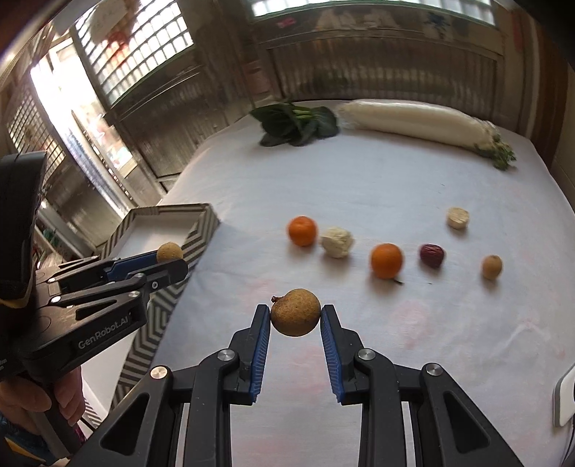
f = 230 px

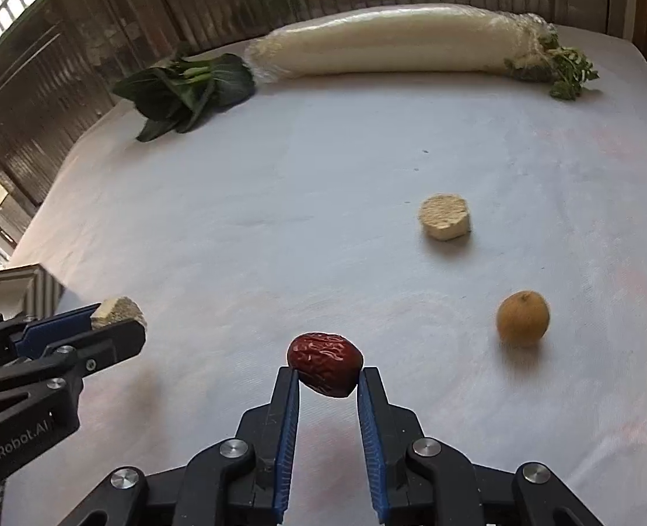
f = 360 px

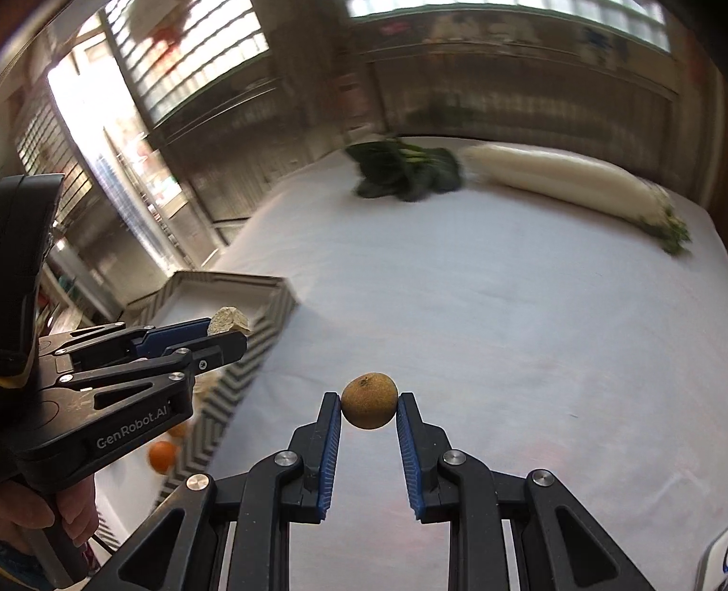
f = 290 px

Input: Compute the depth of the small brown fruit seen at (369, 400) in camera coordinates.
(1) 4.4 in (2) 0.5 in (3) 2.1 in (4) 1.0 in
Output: (1)
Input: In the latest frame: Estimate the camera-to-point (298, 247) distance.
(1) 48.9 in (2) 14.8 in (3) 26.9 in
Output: (2)
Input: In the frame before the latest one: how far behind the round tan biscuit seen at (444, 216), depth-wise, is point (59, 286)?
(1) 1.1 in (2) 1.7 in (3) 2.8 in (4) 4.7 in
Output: (3)
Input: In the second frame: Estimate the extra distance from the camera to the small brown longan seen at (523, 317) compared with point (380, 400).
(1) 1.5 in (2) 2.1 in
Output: (1)
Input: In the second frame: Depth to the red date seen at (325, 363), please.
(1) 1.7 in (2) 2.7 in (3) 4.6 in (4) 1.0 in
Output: (3)
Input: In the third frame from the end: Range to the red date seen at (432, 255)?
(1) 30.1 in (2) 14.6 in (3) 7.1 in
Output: (3)
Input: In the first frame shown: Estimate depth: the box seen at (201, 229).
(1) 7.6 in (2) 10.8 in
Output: (2)
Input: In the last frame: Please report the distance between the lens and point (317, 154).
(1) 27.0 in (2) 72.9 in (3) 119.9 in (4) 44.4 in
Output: (1)
